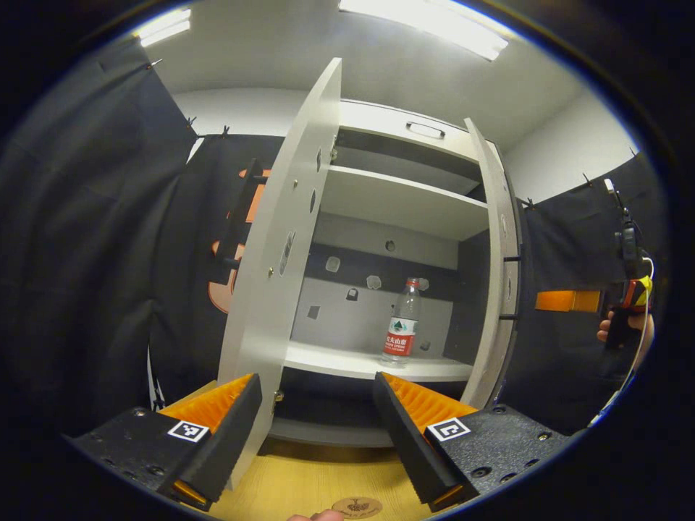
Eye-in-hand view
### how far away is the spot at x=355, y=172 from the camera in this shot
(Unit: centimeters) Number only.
50.1

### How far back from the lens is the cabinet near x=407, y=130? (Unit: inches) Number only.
19.9

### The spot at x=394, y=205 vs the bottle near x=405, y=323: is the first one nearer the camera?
nope

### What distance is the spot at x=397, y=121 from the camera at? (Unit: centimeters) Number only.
51.6

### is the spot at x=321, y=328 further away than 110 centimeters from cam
nope

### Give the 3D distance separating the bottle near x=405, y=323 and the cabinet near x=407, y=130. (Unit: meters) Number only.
0.542

